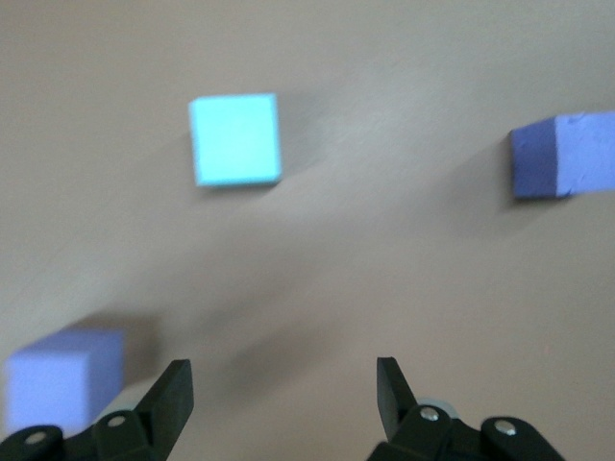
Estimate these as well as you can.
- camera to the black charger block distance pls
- no black charger block in this image
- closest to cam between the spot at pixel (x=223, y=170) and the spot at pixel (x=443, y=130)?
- the spot at pixel (x=223, y=170)
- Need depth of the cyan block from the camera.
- 10.9 in
